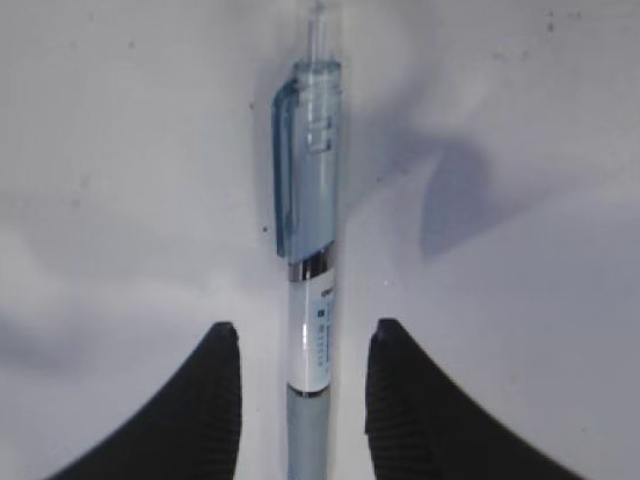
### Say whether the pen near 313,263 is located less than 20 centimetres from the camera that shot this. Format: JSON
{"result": true}

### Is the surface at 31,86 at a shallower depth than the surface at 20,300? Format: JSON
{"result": true}

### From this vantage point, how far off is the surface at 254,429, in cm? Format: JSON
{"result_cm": 17.3}

